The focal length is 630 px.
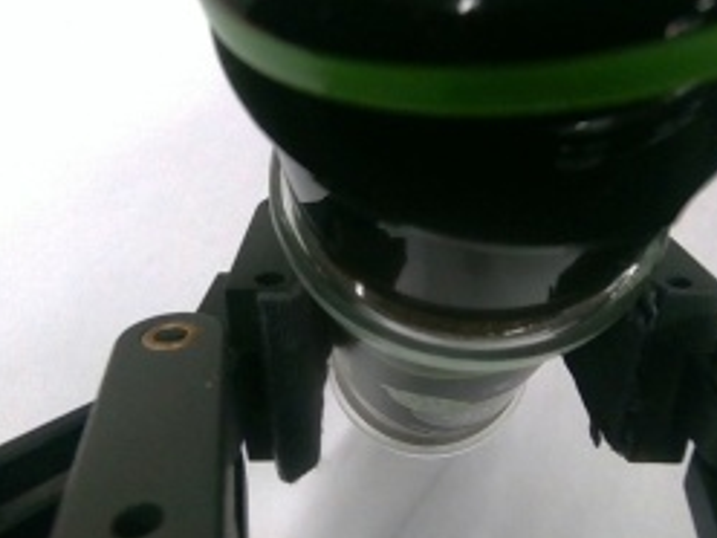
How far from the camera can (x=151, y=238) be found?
19.4 centimetres

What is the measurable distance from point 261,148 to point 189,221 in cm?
3.3

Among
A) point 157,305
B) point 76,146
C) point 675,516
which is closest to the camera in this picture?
point 675,516

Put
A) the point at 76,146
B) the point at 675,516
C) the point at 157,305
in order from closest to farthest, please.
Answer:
the point at 675,516
the point at 157,305
the point at 76,146

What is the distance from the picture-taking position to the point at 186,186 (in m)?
0.20

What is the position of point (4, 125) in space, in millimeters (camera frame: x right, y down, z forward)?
(-113, -46, 211)

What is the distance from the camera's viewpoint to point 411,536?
0.511 feet

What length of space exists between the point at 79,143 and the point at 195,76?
4.3cm

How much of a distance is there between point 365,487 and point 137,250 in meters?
0.10

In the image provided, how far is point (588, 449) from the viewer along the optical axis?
16.4 centimetres

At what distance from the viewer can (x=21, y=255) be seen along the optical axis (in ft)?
0.63

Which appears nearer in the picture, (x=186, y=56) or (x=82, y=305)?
(x=82, y=305)

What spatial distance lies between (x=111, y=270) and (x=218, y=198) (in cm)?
3.8

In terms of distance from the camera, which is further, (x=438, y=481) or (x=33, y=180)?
(x=33, y=180)

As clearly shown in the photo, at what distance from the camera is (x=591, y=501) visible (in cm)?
15.8

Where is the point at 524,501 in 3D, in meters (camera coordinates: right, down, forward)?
(0.044, 0.061, 0.159)

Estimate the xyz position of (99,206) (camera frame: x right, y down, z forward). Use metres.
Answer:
(-0.079, -0.019, 0.198)

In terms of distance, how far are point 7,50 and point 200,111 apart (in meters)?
0.07

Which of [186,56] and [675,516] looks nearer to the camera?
[675,516]

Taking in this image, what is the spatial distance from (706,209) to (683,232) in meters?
0.01

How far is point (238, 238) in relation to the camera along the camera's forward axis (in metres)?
0.19

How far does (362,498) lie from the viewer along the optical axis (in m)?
0.16

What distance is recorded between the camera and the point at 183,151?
20.7 centimetres
